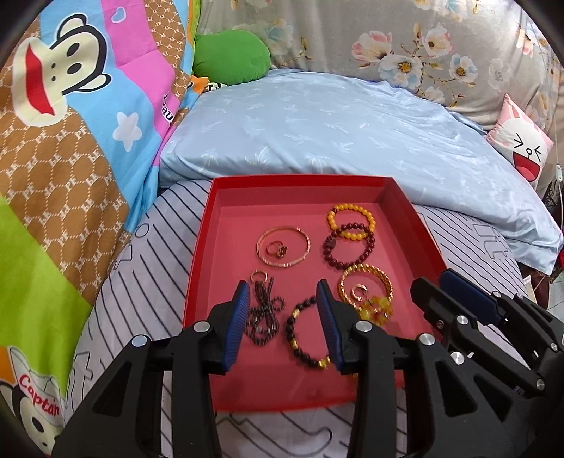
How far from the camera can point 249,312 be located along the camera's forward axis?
0.189m

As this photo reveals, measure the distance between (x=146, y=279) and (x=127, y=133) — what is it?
212mm

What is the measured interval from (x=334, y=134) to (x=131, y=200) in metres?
0.367

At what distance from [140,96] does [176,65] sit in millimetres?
160

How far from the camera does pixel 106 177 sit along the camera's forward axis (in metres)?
0.204

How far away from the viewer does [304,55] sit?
0.740m

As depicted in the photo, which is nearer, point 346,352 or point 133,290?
point 346,352

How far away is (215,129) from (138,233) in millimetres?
239

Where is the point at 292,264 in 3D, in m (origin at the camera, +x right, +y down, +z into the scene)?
(0.012, 0.037, 0.228)

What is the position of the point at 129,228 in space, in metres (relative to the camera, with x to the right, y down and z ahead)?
(-0.223, -0.001, 0.261)

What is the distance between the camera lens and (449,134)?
519 millimetres

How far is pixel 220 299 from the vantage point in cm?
20.0

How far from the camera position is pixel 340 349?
6.8 centimetres

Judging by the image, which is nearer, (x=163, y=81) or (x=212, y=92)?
(x=163, y=81)

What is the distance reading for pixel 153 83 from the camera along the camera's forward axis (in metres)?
0.276

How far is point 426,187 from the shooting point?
0.292 m

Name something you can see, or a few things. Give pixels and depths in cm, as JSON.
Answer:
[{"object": "pale blue pillow", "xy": [317, 123], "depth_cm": 40.5}, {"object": "grey striped bed cover", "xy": [141, 289], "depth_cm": 19.8}]

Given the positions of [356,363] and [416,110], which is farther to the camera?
[416,110]
